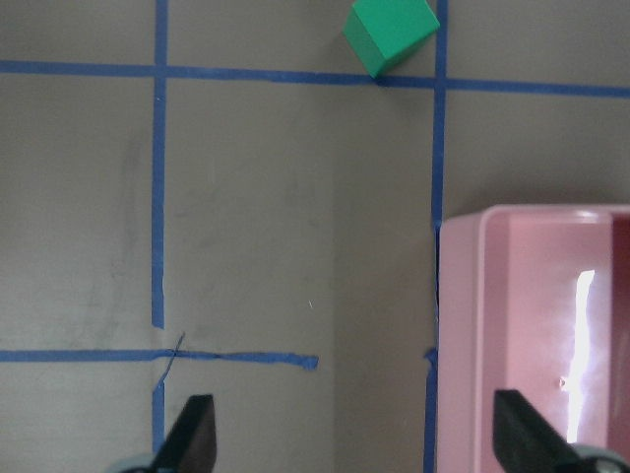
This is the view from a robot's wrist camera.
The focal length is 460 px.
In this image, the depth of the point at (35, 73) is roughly 37 centimetres.
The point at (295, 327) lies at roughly 39 centimetres from the camera.
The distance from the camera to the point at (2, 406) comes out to 38 centimetres.
